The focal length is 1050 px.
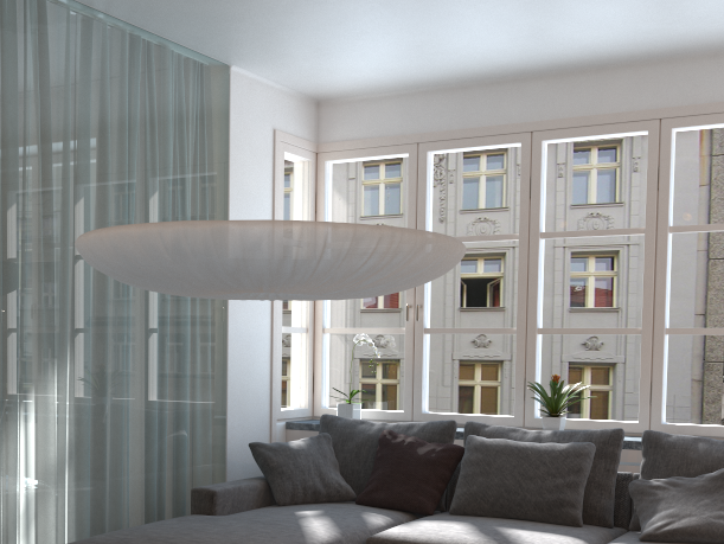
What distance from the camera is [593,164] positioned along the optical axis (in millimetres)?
62534

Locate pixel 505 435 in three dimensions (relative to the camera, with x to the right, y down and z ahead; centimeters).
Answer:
(73, 84, 536)

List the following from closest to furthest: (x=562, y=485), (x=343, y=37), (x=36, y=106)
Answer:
(x=36, y=106) → (x=562, y=485) → (x=343, y=37)

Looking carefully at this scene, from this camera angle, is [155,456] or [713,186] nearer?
[155,456]

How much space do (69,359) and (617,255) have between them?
58.7 metres

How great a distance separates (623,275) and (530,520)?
57.6 metres

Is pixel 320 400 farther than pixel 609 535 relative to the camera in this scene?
Yes

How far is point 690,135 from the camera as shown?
59.7 metres

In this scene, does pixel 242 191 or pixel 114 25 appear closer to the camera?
pixel 114 25

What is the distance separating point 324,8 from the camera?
4.96 metres

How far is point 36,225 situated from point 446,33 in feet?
7.22

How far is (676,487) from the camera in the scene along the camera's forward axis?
4.73 metres

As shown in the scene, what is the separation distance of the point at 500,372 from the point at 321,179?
58283 mm

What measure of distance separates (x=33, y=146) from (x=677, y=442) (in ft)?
10.6

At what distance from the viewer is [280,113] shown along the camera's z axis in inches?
249

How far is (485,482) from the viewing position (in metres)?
5.11

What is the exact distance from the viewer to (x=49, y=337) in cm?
455

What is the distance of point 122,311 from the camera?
4999mm

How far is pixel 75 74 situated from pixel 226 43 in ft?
3.11

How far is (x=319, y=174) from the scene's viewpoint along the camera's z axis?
6.67m

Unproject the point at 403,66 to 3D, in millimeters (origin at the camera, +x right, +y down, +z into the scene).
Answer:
(218, -1098, 5930)

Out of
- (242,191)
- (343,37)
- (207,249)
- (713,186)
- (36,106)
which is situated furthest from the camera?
(713,186)

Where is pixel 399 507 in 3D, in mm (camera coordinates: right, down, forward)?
(196, 1189, 5226)
